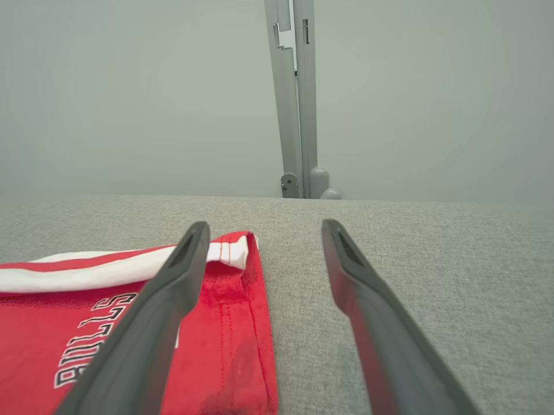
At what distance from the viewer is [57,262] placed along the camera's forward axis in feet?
0.597

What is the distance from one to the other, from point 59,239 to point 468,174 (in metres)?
0.619

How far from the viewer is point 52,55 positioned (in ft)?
1.750

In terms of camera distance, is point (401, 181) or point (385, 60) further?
point (401, 181)

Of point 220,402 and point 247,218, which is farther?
point 247,218

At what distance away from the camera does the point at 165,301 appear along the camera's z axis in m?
0.072

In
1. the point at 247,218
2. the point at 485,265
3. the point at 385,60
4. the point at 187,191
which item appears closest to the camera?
the point at 485,265

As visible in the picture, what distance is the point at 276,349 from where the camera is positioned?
0.493ft

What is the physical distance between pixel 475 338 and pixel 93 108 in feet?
2.372

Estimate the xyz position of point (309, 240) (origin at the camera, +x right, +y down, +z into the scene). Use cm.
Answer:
(2.5, 2.6, 22.6)

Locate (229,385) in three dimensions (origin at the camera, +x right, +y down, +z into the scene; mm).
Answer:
(-21, 81, 126)

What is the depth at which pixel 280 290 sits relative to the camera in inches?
7.18

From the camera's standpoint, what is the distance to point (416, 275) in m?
0.186

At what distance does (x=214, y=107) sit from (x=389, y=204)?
1.288ft

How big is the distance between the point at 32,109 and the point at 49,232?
557mm

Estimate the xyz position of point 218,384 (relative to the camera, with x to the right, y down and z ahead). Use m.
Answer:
(-0.027, 0.081, 0.127)

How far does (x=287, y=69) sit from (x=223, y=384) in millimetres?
476

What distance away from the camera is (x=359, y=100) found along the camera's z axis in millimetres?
495

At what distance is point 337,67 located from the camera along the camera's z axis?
1.548 feet

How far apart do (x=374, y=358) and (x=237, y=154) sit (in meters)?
0.550

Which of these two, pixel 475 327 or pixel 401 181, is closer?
pixel 475 327

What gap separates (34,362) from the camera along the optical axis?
134 mm

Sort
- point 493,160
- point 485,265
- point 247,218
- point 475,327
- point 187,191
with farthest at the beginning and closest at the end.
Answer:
1. point 187,191
2. point 493,160
3. point 247,218
4. point 485,265
5. point 475,327
